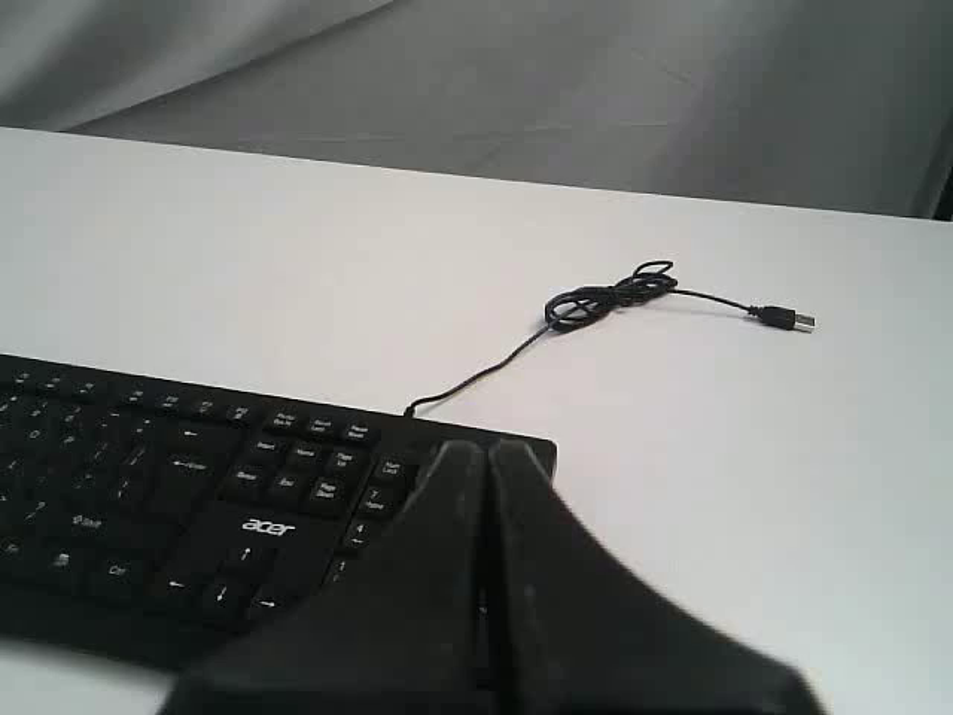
Side of the keyboard near (177, 475) with respect to the end effector: left or right? Use a full sentence.

Horizontally, the keyboard near (177, 475) is offset from the gripper to the left.

How much does the wrist need to advance for the fingertips to be even with the keyboard near (177, 475)? Use a full sentence.

In the gripper's forward direction, the gap from the tips to the keyboard near (177, 475) measures 18.7 centimetres.

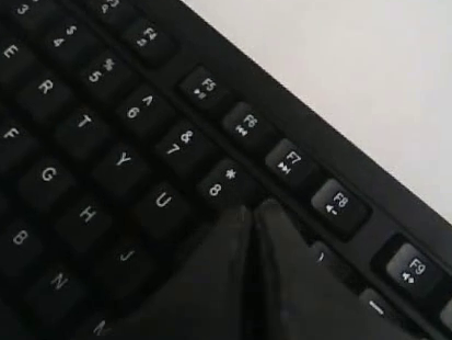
Side of the keyboard near (38, 100) with respect to the end effector: left or right? Use a full sentence.

Horizontally, the keyboard near (38, 100) is offset from the gripper to the left.

How much does the wrist need to advance for the fingertips to be even with the keyboard near (38, 100)? Use a full sentence.

In the gripper's forward direction, the gap from the tips to the keyboard near (38, 100) measures 7.3 centimetres.

